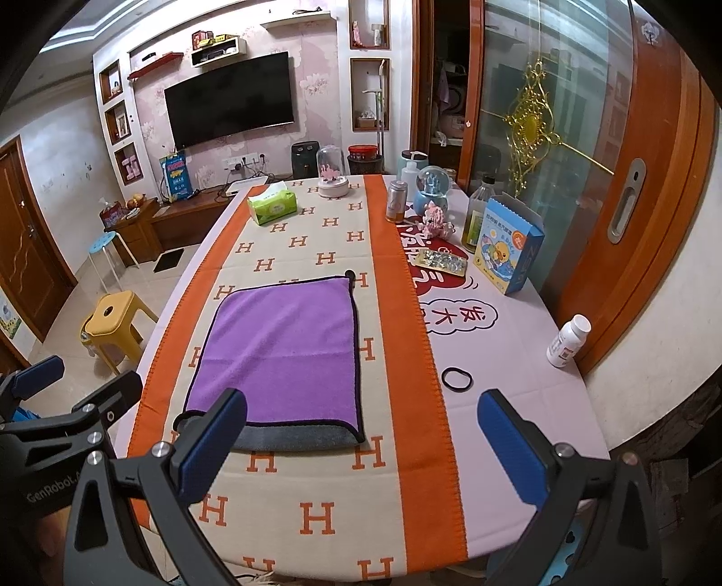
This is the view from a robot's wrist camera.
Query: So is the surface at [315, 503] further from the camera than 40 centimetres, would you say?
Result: No
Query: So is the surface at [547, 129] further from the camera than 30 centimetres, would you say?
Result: Yes
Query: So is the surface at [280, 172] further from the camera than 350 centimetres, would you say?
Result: No
